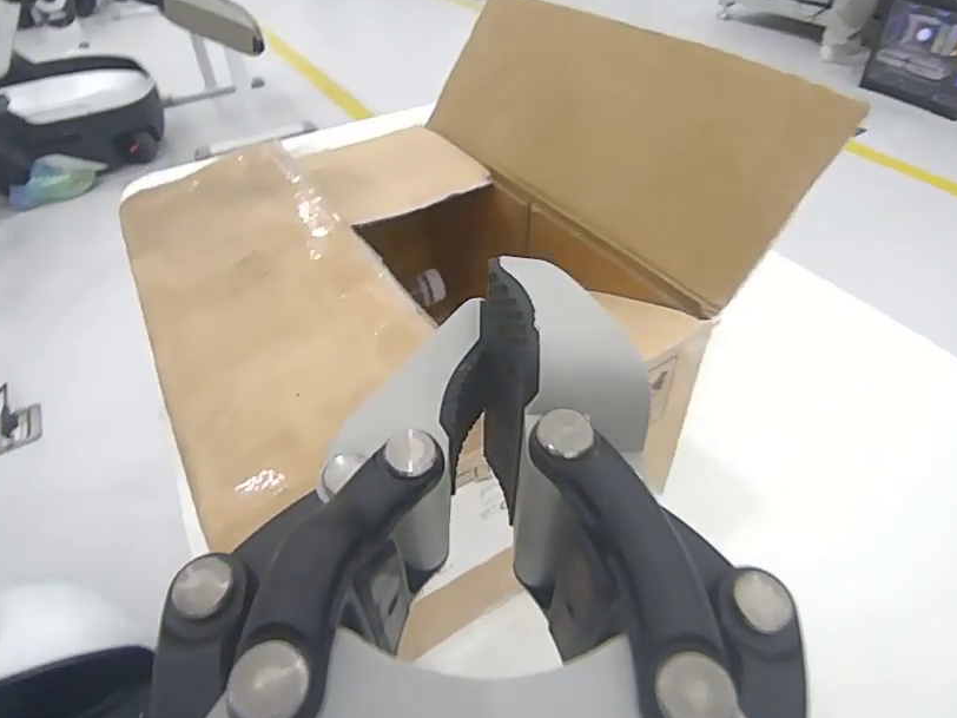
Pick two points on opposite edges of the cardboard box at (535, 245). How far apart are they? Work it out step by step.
Real size ≈ 33.7 cm
Opposite edges: (141, 302), (793, 209)
Size in pixels = √((793 − 141)² + (302 − 209)²) = 659 px
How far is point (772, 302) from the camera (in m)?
0.528
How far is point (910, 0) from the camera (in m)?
2.327
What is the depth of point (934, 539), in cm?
34.8
